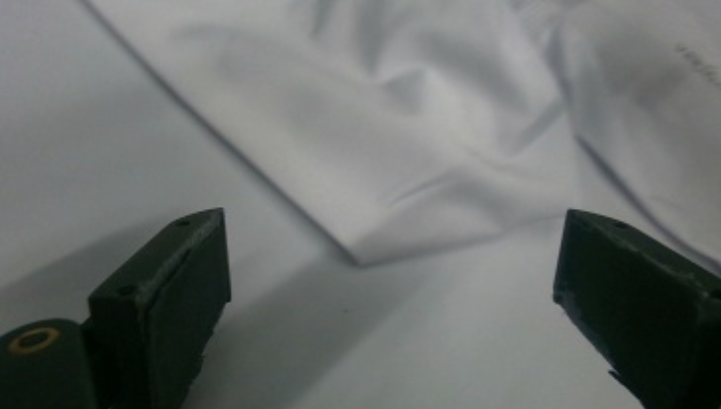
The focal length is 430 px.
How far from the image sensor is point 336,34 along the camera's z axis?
0.539ft

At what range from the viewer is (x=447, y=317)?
143 mm

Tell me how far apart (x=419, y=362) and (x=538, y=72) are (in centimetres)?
11.9

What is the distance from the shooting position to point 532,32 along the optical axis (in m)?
0.196

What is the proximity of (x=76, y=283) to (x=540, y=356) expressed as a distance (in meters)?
0.148

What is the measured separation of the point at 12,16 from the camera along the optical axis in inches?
4.65

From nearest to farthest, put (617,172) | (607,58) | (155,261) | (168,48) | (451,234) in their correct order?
(155,261) < (168,48) < (451,234) < (617,172) < (607,58)

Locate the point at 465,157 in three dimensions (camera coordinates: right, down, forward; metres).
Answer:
(0.039, -0.018, 0.160)

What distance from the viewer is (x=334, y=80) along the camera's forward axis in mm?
158

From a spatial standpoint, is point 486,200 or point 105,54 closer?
point 105,54

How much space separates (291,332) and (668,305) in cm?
8.9

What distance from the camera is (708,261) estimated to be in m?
0.220

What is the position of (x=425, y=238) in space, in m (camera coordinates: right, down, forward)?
(0.023, 0.012, 0.151)

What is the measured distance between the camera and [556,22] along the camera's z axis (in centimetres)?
20.0

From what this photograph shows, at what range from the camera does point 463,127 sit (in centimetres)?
15.9

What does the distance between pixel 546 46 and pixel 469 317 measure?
13.4 centimetres

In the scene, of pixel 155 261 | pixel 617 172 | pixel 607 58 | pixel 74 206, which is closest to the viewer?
pixel 155 261

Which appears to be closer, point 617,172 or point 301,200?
point 301,200

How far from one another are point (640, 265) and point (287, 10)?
142 millimetres

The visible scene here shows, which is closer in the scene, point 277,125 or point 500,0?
point 277,125

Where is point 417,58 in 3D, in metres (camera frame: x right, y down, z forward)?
(0.021, -0.053, 0.156)

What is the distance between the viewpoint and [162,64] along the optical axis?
0.433 ft

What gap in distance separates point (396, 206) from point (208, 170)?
2.48 inches
